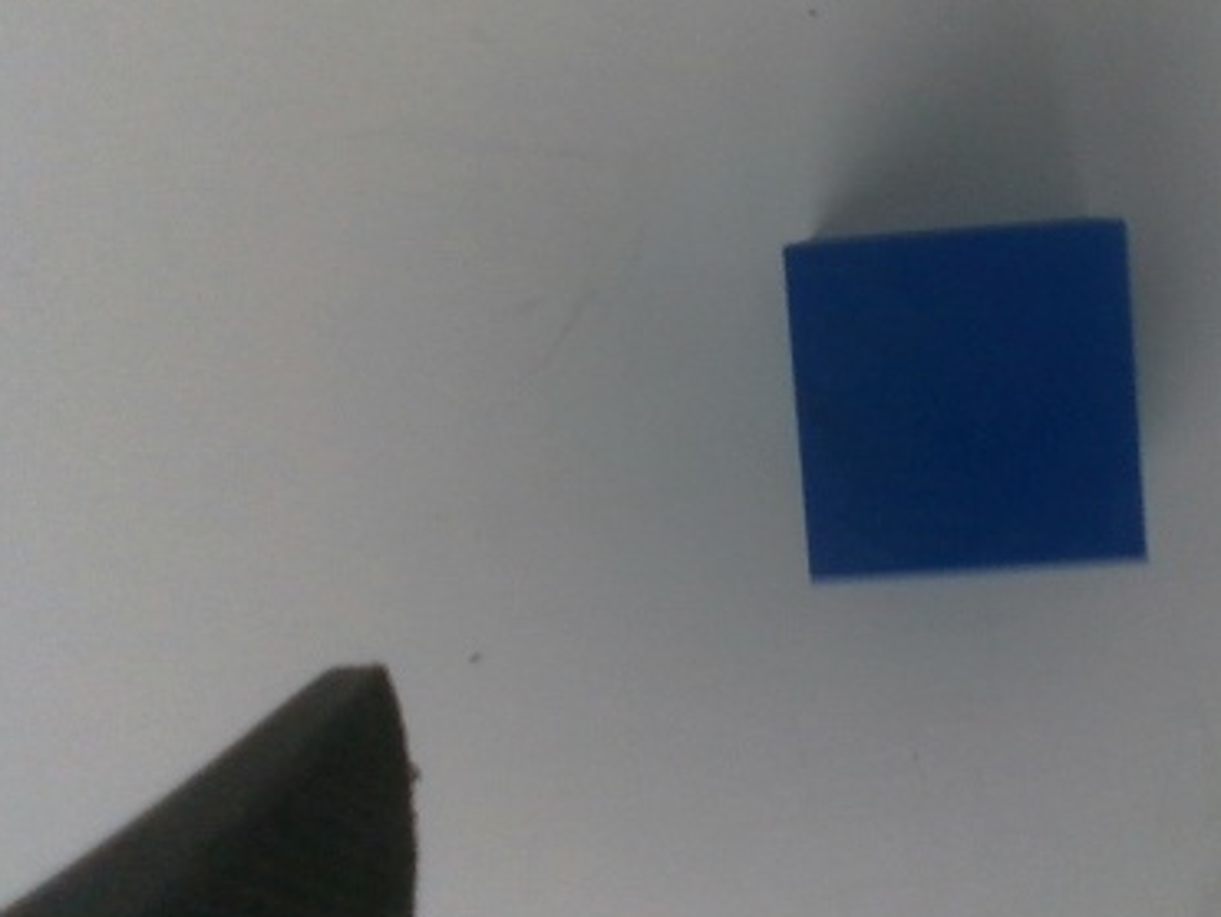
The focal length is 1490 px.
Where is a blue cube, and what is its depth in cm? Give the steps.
Position in the image: (968, 404)
Edges: (954, 230), (976, 569)
Apparent size = sqrt((976 - 954)^2 + (569 - 230)^2) = 340 px
Physical size ≈ 4.6 cm
Depth = focal length * physical size / apparent size = 1490 * 4.6 / 340 = 20.2 cm
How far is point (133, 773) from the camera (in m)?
0.265
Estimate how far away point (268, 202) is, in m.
0.251
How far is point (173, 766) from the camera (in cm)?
26.5
